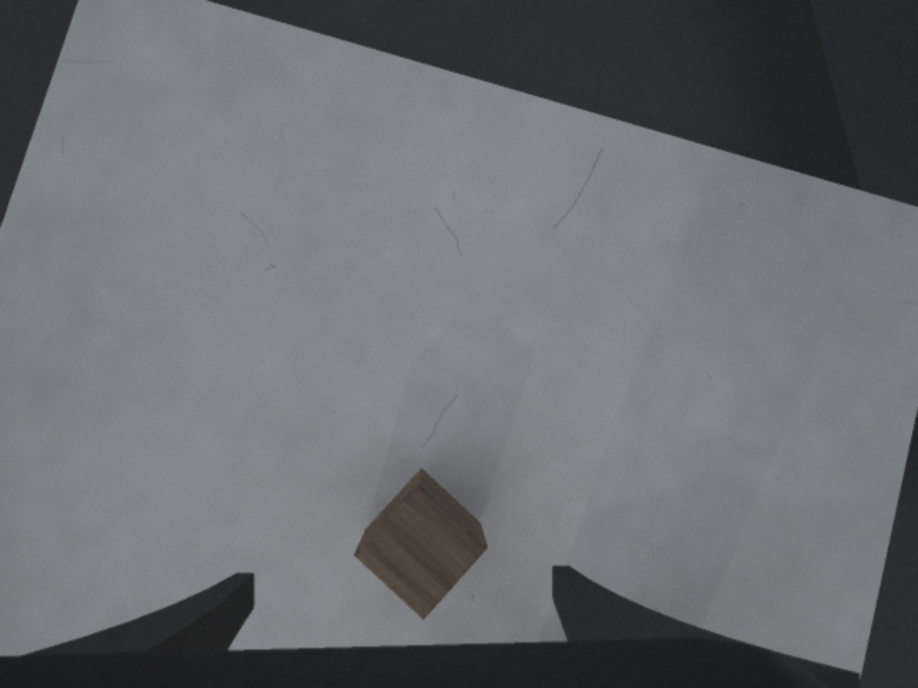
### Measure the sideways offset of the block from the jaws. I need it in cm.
right by 0.2 cm

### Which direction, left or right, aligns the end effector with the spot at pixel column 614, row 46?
right

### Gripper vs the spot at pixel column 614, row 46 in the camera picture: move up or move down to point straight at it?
up

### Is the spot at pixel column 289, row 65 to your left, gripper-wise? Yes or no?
yes

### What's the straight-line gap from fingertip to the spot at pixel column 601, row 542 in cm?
about 10.9 cm

